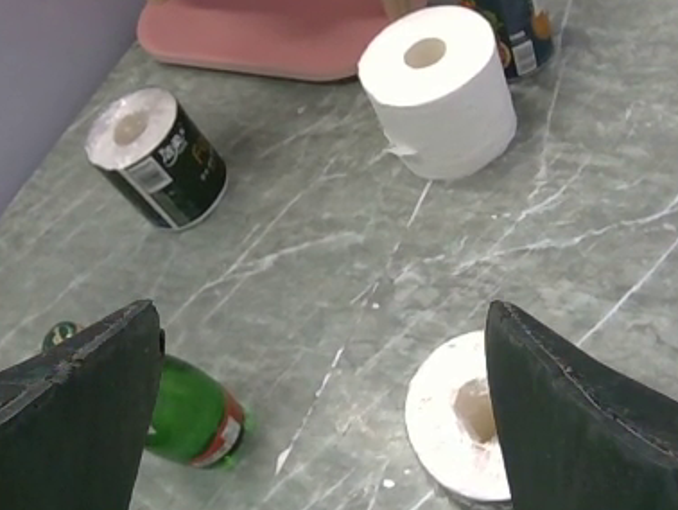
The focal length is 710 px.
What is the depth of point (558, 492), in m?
0.097
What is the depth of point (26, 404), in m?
0.089
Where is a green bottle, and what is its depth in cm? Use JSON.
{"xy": [198, 424], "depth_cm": 50.2}
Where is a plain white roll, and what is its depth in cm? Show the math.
Position in the image: (433, 81)
Opposite edges: (408, 15), (477, 168)
Size in pixels = sqrt((477 - 408)^2 + (168 - 15)^2) = 168 px
True size: about 14.2 cm
Distance = focal length * true size / size in pixels = 710 * 14.2 / 168 = 60.0 cm
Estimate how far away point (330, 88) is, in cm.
74.1
